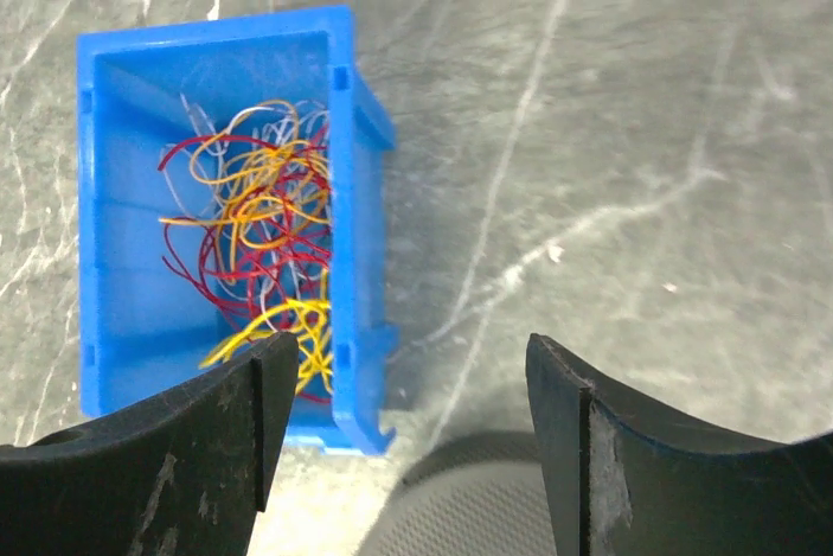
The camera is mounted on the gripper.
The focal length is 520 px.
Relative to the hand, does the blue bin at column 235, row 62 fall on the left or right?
Left.
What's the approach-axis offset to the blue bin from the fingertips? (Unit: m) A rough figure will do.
0.19 meters.
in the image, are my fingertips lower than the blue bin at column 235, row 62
Yes.
